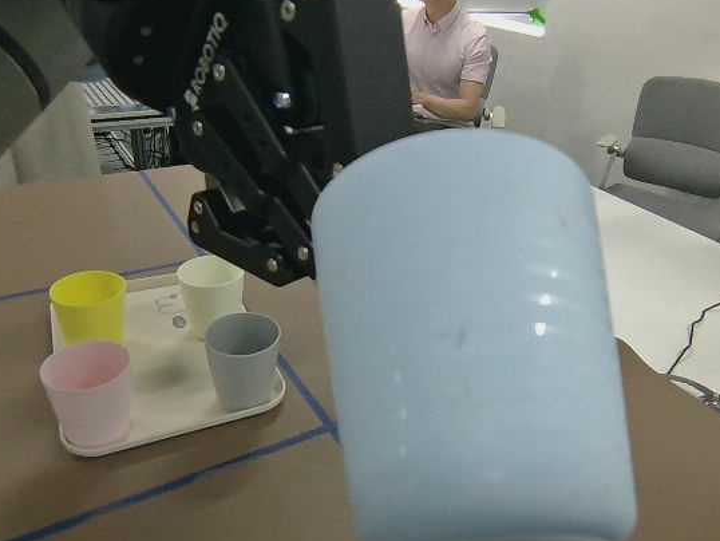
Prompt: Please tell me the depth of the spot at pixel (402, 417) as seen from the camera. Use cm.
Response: Roughly 12.4 centimetres

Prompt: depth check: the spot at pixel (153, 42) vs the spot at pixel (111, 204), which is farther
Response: The spot at pixel (111, 204)

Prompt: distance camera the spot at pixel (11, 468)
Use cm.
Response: Roughly 57.6 centimetres

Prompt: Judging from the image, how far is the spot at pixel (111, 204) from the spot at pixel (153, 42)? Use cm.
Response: Roughly 94.4 centimetres

